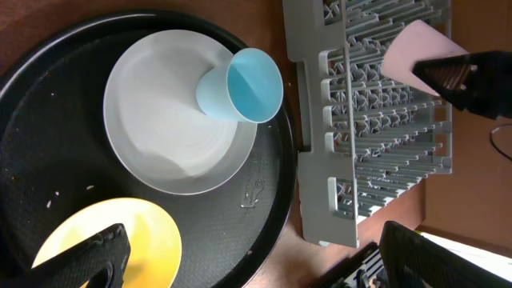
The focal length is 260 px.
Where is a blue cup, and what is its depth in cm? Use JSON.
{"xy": [238, 90], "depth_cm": 33.5}
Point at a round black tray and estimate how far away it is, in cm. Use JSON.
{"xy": [58, 157], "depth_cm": 23.9}
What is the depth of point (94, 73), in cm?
25.5
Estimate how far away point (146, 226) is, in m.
0.281
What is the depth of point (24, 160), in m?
0.224
